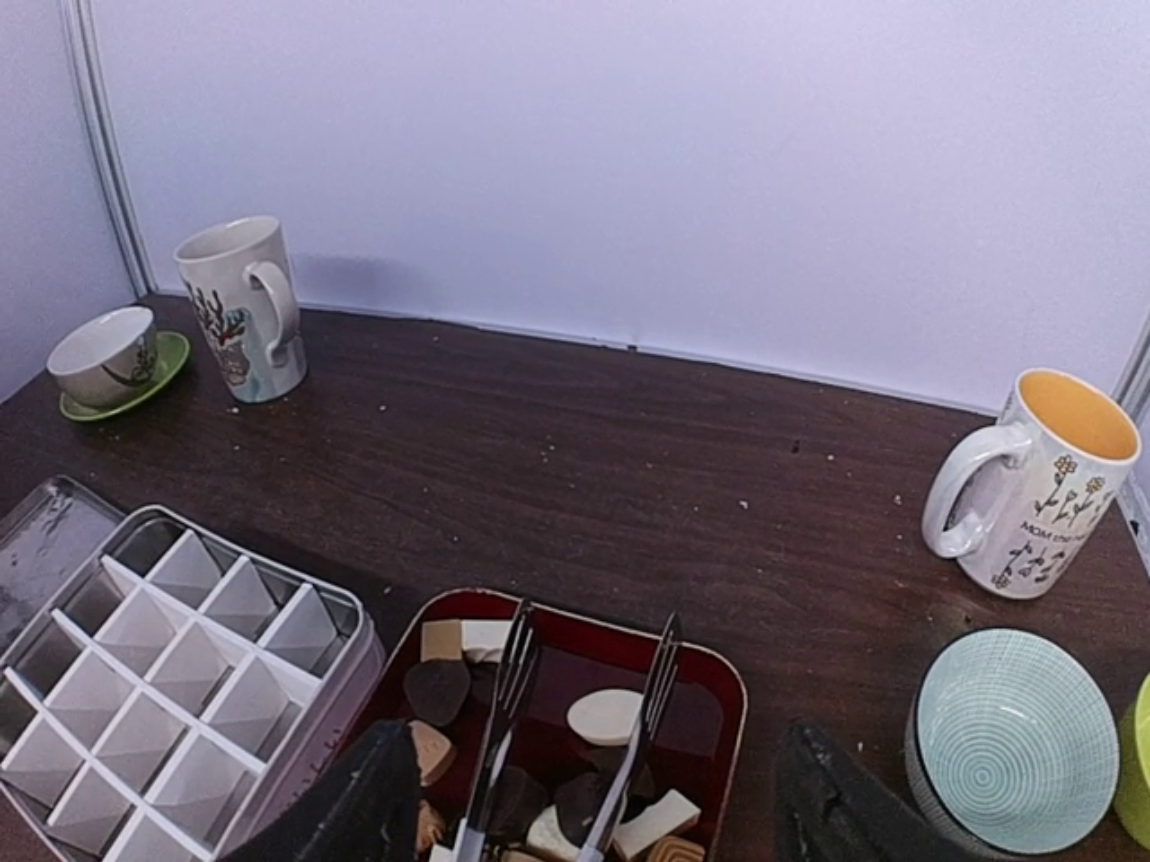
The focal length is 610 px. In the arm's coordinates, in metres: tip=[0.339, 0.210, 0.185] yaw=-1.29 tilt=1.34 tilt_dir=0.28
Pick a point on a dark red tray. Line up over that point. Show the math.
Dark red tray: at (588, 654)
Going straight down, the gripper lands: below the image
Offset right in the image ≈ -0.004 m
Offset up in the image ≈ 0.125 m
Image right, in the arm's axes = (cos(yaw), sin(yaw)) = (cos(-1.29), sin(-1.29)) = (0.277, -0.961)
Image up, in the arm's axes = (-sin(yaw), cos(yaw)) = (0.961, 0.277)
Move = offset right × image right + offset up × image up = -0.004 × (0.277, -0.961) + 0.125 × (0.961, 0.277) = (0.119, 0.038) m
Goal = tip + move = (0.339, 0.210) + (0.119, 0.038) = (0.458, 0.248) m
Distance to move = √(0.119² + 0.038²) = 0.125 m
Lined up before the move (within 0.02 m)? 0.125 ≥ 0.02, so no
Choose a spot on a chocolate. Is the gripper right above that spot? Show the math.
Chocolate: at (437, 683)
Going straight down, the gripper lands: below the image
Offset right in the image ≈ -0.074 m
Offset up in the image ≈ 0.097 m
Image right, in the arm's axes = (cos(yaw), sin(yaw)) = (cos(-1.29), sin(-1.29)) = (0.277, -0.961)
Image up, in the arm's axes = (-sin(yaw), cos(yaw)) = (0.961, 0.277)
Move = offset right × image right + offset up × image up = -0.074 × (0.277, -0.961) + 0.097 × (0.961, 0.277) = (0.073, 0.098) m
Goal = tip + move = (0.339, 0.210) + (0.073, 0.098) = (0.412, 0.308) m
Distance to move = √(0.073² + 0.098²) = 0.122 m
Lined up (within 0.02 m)? 0.122 ≥ 0.02, so no
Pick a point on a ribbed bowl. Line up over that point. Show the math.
Ribbed bowl: at (1012, 737)
Going straight down, the gripper lands: below the image
Offset right in the image ≈ 0.204 m
Offset up in the image ≈ 0.042 m
Image right, in the arm's axes = (cos(yaw), sin(yaw)) = (cos(-1.29), sin(-1.29)) = (0.277, -0.961)
Image up, in the arm's axes = (-sin(yaw), cos(yaw)) = (0.961, 0.277)
Move = offset right × image right + offset up × image up = 0.204 × (0.277, -0.961) + 0.042 × (0.961, 0.277) = (0.097, -0.184) m
Goal = tip + move = (0.339, 0.210) + (0.097, -0.184) = (0.436, 0.026) m
Distance to move = √(0.097² + (-0.184)²) = 0.208 m
Lined up before the move (within 0.02 m)? 0.208 ≥ 0.02, so no
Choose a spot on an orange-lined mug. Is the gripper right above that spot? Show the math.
Orange-lined mug: at (1025, 489)
Going straight down, the gripper lands: below the image
Offset right in the image ≈ 0.233 m
Offset up in the image ≈ 0.150 m
Image right, in the arm's axes = (cos(yaw), sin(yaw)) = (cos(-1.29), sin(-1.29)) = (0.277, -0.961)
Image up, in the arm's axes = (-sin(yaw), cos(yaw)) = (0.961, 0.277)
Move = offset right × image right + offset up × image up = 0.233 × (0.277, -0.961) + 0.150 × (0.961, 0.277) = (0.209, -0.182) m
Goal = tip + move = (0.339, 0.210) + (0.209, -0.182) = (0.548, 0.028) m
Distance to move = √(0.209² + (-0.182)²) = 0.277 m
Lined up (within 0.02 m)? 0.277 ≥ 0.02, so no
